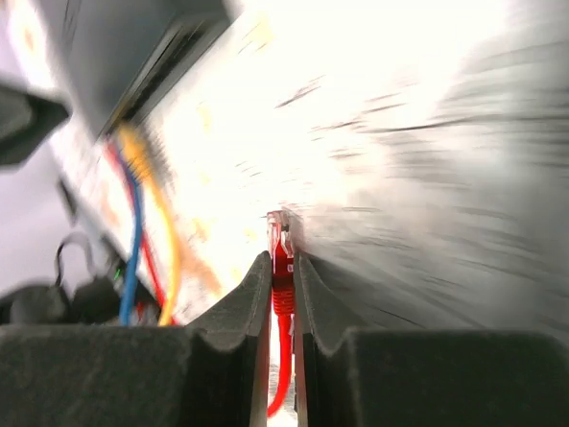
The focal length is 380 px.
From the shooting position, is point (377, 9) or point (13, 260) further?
point (13, 260)

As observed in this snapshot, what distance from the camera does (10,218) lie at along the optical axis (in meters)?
0.638

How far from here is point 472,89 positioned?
77mm

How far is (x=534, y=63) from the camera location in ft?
0.221

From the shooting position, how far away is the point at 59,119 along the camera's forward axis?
0.724 ft

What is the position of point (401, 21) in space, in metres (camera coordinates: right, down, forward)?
(0.026, -0.043, 0.083)

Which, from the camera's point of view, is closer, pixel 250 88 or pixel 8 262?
pixel 250 88

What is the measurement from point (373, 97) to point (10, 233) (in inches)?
29.28

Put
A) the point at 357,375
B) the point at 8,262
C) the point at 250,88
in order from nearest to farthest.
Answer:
the point at 357,375
the point at 250,88
the point at 8,262

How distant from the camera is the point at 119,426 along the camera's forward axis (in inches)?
1.14

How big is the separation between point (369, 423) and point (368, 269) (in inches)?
3.82

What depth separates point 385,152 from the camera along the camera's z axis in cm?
10.1

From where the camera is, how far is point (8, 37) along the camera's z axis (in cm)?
53.4

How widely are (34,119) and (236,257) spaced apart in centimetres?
12.9

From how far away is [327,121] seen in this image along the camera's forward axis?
0.113 metres

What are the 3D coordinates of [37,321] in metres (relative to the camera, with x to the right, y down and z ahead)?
(-0.263, 0.116, 0.400)

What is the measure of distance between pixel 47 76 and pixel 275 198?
1.341 ft

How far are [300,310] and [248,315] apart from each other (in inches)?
0.56

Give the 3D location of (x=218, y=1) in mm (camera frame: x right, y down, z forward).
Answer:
(-22, -70, 124)

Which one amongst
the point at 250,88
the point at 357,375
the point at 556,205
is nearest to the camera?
the point at 357,375

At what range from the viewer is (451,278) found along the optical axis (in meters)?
0.099

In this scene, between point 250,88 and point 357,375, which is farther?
point 250,88

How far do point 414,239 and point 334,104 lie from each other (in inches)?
1.75
